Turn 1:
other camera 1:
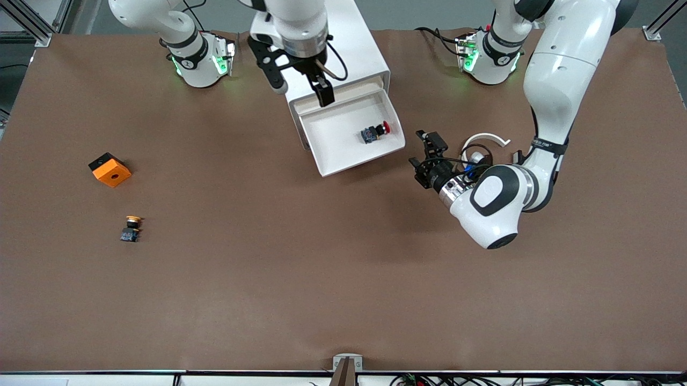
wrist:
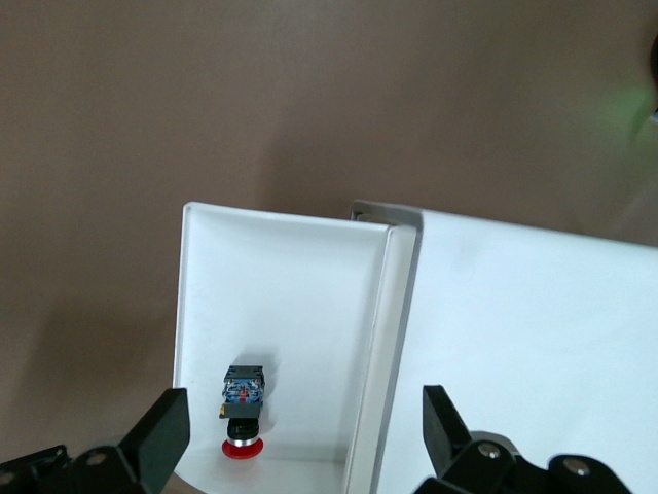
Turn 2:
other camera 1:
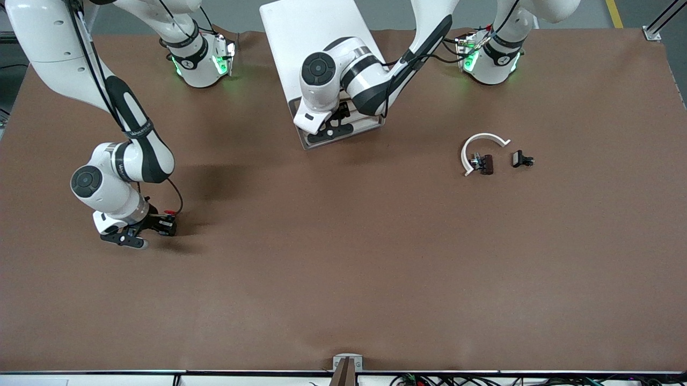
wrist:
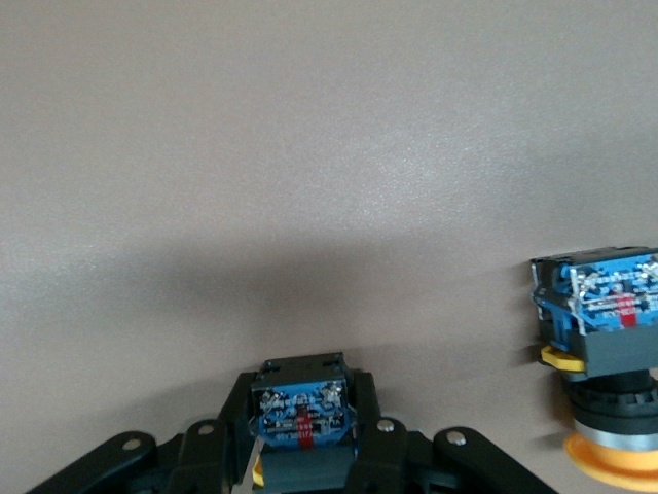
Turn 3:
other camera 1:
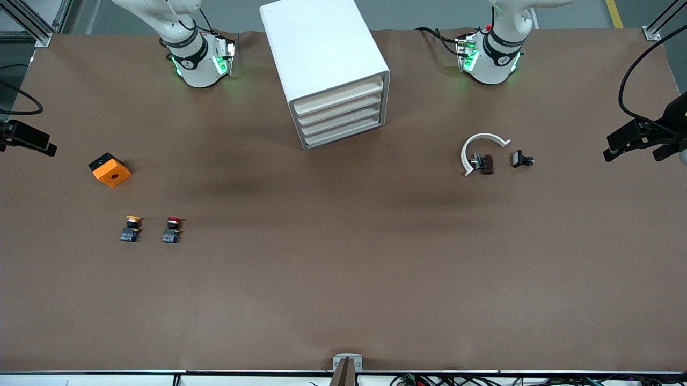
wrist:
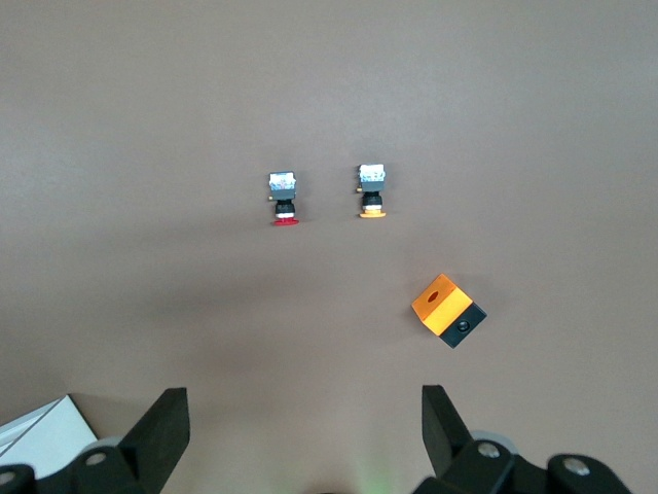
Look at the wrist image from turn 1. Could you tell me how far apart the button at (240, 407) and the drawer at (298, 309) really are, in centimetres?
10.4 cm

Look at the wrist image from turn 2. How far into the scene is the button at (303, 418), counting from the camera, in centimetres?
13.3 cm

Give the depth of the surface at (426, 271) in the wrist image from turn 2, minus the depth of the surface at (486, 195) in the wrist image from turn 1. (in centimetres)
-38.6 cm

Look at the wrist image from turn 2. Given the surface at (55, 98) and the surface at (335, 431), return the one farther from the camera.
the surface at (55, 98)

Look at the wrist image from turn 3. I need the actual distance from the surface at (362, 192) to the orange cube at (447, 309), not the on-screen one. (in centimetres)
21.1 cm

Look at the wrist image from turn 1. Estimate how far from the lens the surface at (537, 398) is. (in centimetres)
36.1 cm

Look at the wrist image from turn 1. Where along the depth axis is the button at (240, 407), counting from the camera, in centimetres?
36.4 cm

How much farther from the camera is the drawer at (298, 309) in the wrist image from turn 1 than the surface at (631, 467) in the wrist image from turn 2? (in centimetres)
25.7 cm

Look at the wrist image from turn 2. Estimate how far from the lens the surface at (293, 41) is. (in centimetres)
15.0 cm

